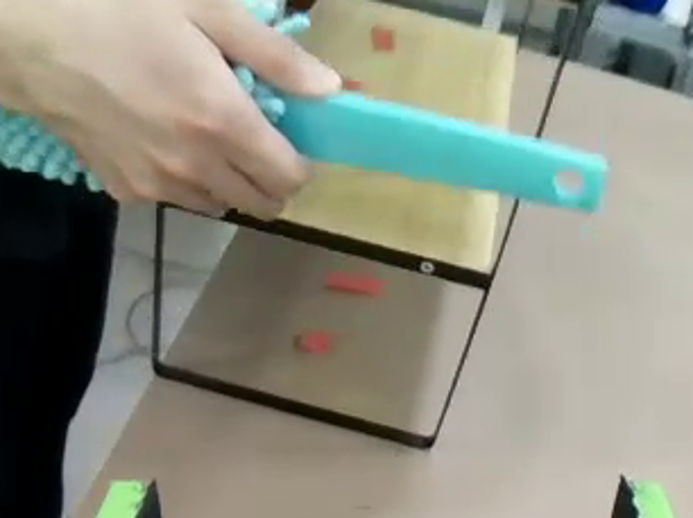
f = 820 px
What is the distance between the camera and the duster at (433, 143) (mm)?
The camera is 314 millimetres from the duster at (433, 143).

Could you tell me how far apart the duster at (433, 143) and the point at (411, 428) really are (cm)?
About 31.3 centimetres, straight-line.

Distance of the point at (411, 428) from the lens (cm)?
Somewhere near 57.9 centimetres.

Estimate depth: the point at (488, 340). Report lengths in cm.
Its depth is about 66.8 centimetres.

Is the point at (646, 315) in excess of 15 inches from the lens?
Yep

